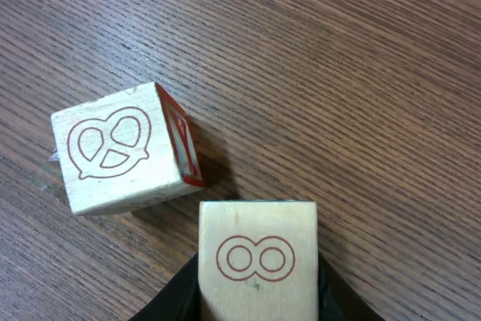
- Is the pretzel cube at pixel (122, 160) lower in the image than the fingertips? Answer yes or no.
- No.
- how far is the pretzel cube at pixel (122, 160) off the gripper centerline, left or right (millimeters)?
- Approximately 35 mm left.
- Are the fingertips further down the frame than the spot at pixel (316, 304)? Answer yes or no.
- No.
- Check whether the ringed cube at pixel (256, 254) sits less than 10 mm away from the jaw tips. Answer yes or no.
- No.
